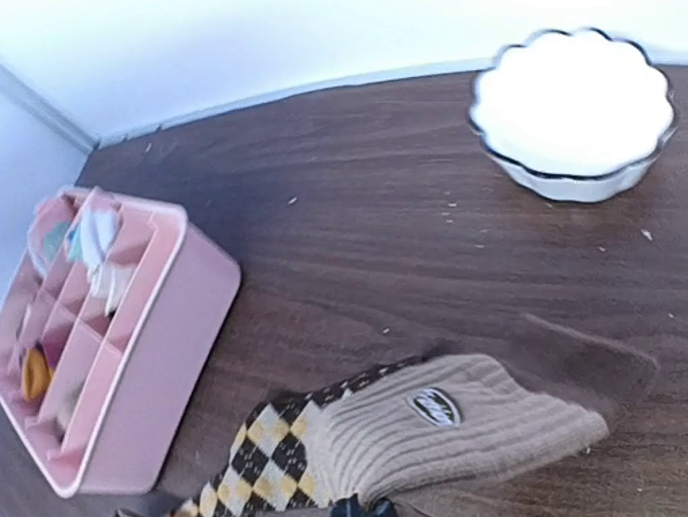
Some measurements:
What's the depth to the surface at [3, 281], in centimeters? Roughly 62.2 cm.
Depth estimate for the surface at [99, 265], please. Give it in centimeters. It's about 34.7 cm away.
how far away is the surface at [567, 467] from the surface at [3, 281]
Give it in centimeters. ~81.1 cm
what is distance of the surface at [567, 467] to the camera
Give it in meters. Depth: 0.210 m.
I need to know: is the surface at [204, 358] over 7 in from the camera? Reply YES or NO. YES
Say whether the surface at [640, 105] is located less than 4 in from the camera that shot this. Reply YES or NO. NO
